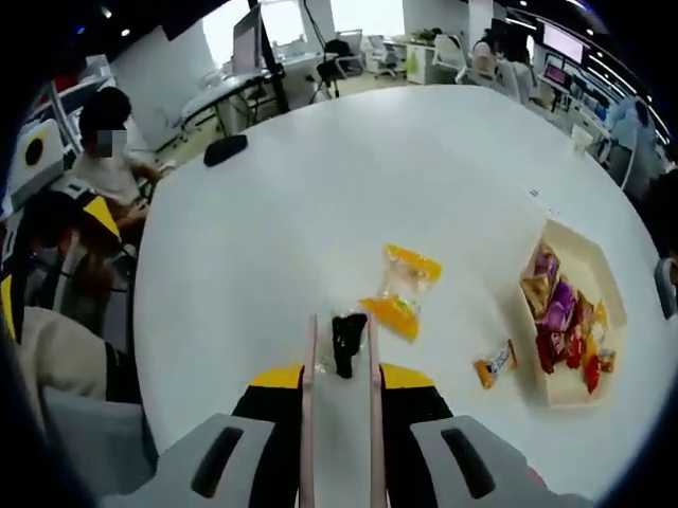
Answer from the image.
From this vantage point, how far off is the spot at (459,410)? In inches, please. 5.1 in
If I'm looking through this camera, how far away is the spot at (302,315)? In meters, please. 0.187 m
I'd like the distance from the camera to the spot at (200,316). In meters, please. 0.196 m
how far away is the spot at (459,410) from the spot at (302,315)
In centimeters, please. 15.4 cm
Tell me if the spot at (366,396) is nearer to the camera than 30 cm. yep
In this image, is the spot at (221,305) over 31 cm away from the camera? nope
